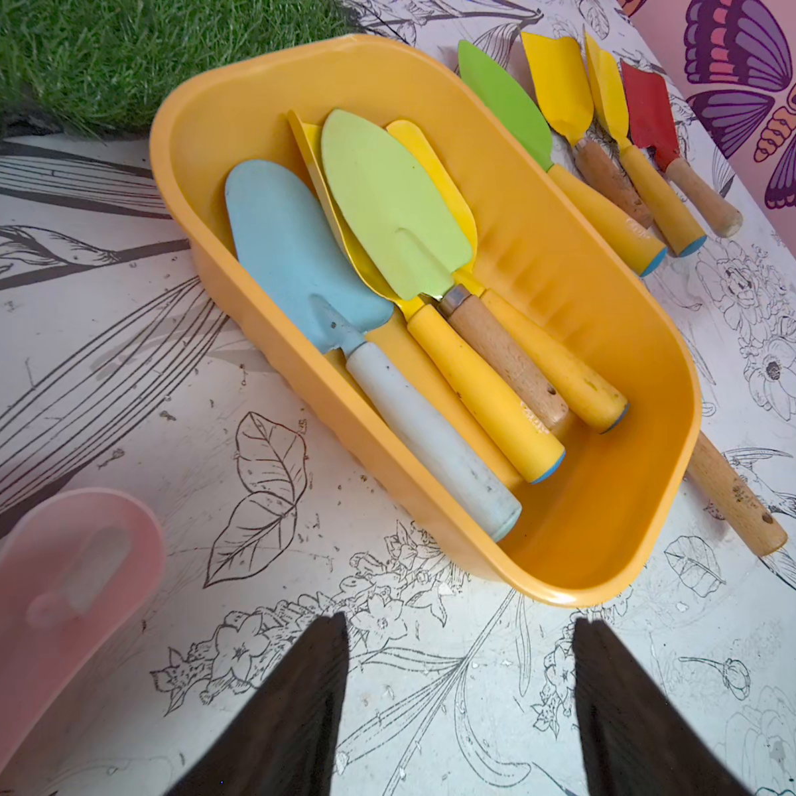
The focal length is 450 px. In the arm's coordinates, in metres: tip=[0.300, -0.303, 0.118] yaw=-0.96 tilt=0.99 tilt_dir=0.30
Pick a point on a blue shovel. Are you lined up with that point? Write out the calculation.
Blue shovel: pixel (292, 258)
Spot straight below the gripper: (353, 635)
Error right in the image ≈ -0.049 m
Error up in the image ≈ 0.139 m
Image right, in the arm's axes = (cos(yaw), sin(yaw)) = (cos(-0.96), sin(-0.96)) = (0.574, -0.819)
Image up, in the arm's axes = (-sin(yaw), cos(yaw)) = (0.819, 0.574)
Move = error right × image right + error up × image up = -0.049 × (0.574, -0.819) + 0.139 × (0.819, 0.574) = (0.086, 0.120) m
Goal = tip + move = (0.300, -0.303) + (0.086, 0.120) = (0.386, -0.183) m
Length of the move = √(0.086² + 0.120²) = 0.148 m
Lined up (within 0.02 m)? 0.148 ≥ 0.02, so no
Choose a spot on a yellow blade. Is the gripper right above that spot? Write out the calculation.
Yellow blade: pixel (566, 103)
Spot straight below the gripper: (353, 635)
Error right in the image ≈ 0.132 m
Error up in the image ≈ 0.367 m
Image right, in the arm's axes = (cos(yaw), sin(yaw)) = (cos(-0.96), sin(-0.96)) = (0.574, -0.819)
Image up, in the arm's axes = (-sin(yaw), cos(yaw)) = (0.819, 0.574)
Move = error right × image right + error up × image up = 0.132 × (0.574, -0.819) + 0.367 × (0.819, 0.574) = (0.376, 0.103) m
Goal = tip + move = (0.300, -0.303) + (0.376, 0.103) = (0.676, -0.200) m
Length of the move = √(0.376² + 0.103²) = 0.390 m
Lined up (within 0.02 m)? 0.390 ≥ 0.02, so no
